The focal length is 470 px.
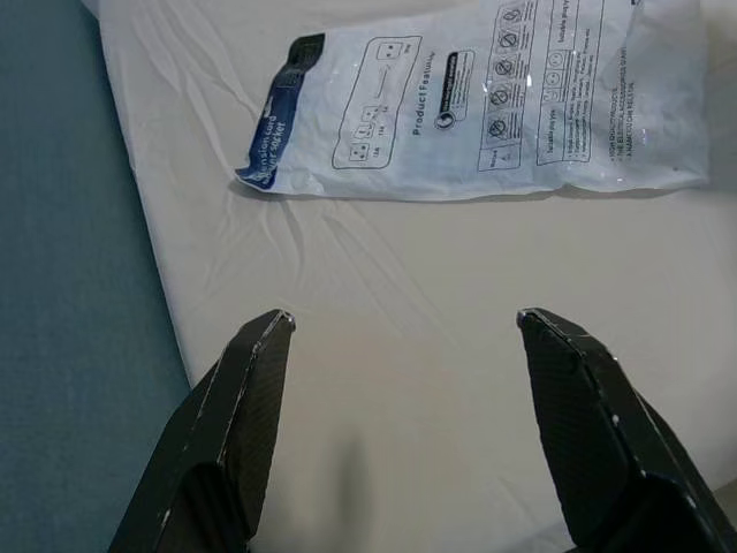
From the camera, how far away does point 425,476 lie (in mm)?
261

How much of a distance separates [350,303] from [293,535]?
14.3 centimetres

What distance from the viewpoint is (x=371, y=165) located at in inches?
13.71

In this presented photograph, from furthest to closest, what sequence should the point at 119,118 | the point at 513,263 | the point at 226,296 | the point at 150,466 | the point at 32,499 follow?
the point at 119,118 → the point at 226,296 → the point at 513,263 → the point at 32,499 → the point at 150,466

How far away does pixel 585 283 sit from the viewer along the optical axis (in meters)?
0.267

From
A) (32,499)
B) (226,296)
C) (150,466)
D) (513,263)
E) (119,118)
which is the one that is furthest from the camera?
(119,118)

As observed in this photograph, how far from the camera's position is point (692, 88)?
0.911 feet

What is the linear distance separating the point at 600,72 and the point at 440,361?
8.36 inches

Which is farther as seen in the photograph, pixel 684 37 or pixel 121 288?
pixel 121 288

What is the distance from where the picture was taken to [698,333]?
0.240 m

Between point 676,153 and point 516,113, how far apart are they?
0.325 ft

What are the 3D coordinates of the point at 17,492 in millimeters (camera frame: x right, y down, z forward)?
(-154, 95, 206)

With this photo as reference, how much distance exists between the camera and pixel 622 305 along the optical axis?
0.841 ft

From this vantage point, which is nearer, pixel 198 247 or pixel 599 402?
pixel 599 402

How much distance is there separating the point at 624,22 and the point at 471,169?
5.38 inches

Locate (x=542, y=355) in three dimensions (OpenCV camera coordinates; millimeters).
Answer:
(36, 17, 97)

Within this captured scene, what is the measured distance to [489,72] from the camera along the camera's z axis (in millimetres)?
337

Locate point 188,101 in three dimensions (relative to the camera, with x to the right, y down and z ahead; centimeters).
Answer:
(-18.3, -17.4, 47.1)

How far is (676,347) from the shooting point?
0.241m

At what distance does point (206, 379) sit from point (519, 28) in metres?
0.354

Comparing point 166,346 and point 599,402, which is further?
point 166,346

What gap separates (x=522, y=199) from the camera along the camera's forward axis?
0.978 feet

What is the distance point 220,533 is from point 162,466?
16 millimetres
